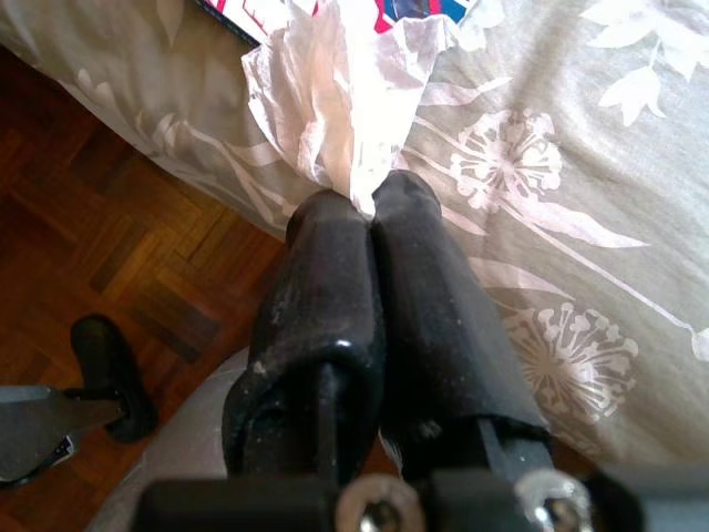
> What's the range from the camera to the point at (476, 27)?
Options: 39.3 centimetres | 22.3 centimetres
22.3 centimetres
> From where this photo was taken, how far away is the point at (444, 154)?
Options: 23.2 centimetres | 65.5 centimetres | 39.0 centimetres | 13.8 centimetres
23.2 centimetres
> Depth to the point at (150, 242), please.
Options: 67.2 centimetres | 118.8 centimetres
67.2 centimetres
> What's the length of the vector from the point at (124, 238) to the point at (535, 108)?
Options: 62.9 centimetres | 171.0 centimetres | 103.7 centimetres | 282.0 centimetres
62.9 centimetres
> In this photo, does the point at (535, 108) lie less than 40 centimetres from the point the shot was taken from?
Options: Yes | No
Yes
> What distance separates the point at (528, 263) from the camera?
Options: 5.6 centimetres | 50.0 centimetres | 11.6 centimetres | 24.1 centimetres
24.1 centimetres
